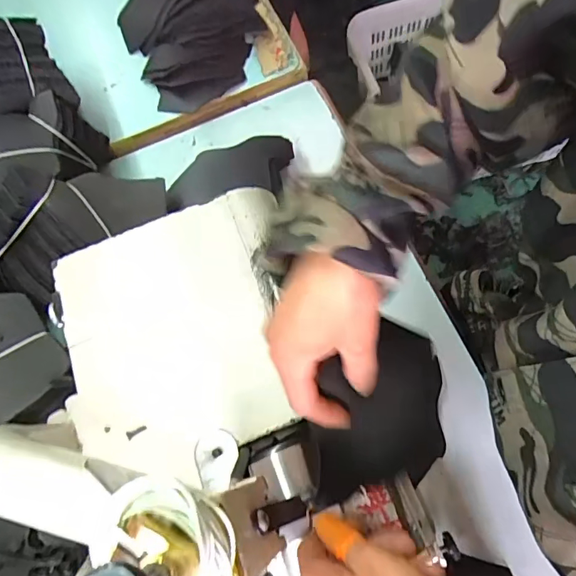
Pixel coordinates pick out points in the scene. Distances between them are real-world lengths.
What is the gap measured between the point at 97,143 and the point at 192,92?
14.7 cm

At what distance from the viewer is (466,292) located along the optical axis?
21.96 inches

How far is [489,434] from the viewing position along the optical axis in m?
0.47

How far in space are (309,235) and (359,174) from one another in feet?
0.15

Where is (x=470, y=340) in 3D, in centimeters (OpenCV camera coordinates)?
(20.9, 6.0, 51.1)

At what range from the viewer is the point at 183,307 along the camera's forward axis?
409 millimetres

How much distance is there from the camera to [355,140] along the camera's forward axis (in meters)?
0.27

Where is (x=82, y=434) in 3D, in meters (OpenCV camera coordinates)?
(-0.167, 0.120, 0.383)

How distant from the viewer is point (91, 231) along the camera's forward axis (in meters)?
0.46

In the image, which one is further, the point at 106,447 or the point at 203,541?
the point at 106,447

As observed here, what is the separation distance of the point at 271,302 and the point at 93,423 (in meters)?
0.18

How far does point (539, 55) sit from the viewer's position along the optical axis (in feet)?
0.80

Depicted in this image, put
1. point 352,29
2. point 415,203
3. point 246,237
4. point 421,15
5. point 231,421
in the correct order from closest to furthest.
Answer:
1. point 415,203
2. point 231,421
3. point 246,237
4. point 352,29
5. point 421,15

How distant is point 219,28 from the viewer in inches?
25.13

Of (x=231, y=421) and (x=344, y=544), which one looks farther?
(x=231, y=421)

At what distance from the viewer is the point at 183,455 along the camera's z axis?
0.36m

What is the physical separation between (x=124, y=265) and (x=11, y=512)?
0.22 m

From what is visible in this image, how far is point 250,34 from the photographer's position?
0.65 m

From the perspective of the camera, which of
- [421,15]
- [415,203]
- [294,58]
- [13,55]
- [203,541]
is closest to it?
[203,541]

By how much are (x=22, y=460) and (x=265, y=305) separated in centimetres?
20.1

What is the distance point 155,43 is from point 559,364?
68.1cm

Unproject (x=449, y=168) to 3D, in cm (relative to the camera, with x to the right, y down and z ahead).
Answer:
(10.2, -7.6, 28.1)

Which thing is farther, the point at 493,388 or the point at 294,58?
the point at 294,58
